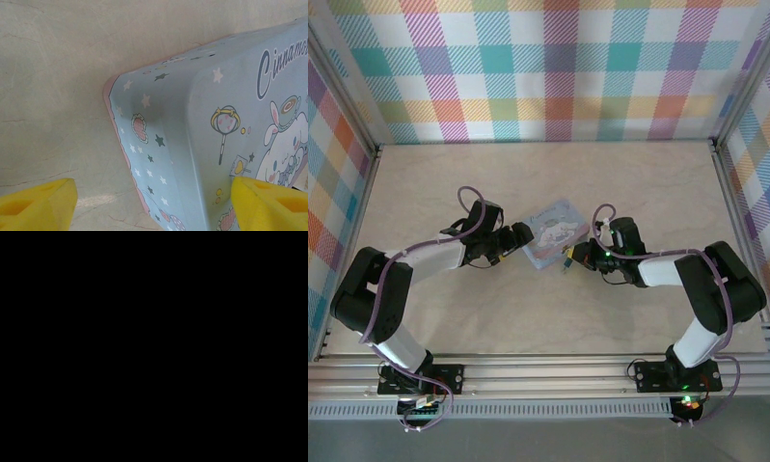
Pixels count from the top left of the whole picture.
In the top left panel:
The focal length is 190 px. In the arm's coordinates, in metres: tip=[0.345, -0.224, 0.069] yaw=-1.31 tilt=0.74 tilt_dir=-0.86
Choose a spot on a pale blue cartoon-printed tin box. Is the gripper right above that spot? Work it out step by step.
Pale blue cartoon-printed tin box: at (192, 120)
Spot straight below the gripper: (105, 158)
Error right in the image ≈ -0.004 m
Error up in the image ≈ 0.037 m
Image right, in the arm's axes = (cos(yaw), sin(yaw)) = (cos(-1.31), sin(-1.31)) = (0.258, -0.966)
Image up, in the arm's axes = (-sin(yaw), cos(yaw)) = (0.966, 0.258)
Move = error right × image right + error up × image up = -0.004 × (0.258, -0.966) + 0.037 × (0.966, 0.258) = (0.035, 0.013) m
Target = tip + move = (0.345, -0.224) + (0.035, 0.013) = (0.380, -0.211) m
Length of the move = √(0.035² + 0.013²) = 0.037 m
Lined up (within 0.02 m)? 0.037 ≥ 0.02, so no
